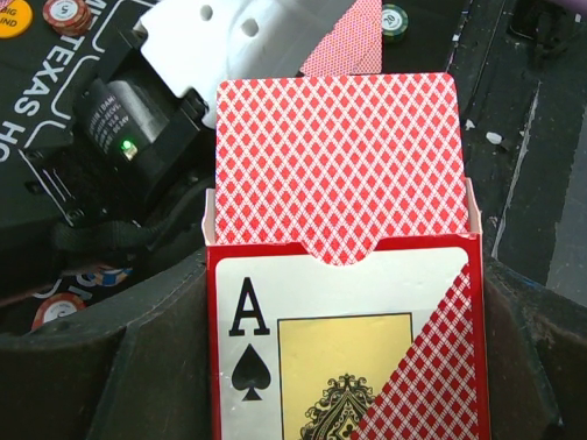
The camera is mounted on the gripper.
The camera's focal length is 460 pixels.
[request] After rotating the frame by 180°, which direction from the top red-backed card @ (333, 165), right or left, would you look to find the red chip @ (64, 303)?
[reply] Right
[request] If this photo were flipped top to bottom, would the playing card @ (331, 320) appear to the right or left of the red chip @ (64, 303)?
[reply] Right
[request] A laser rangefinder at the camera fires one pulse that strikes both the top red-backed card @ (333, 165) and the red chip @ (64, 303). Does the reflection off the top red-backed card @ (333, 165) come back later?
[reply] No
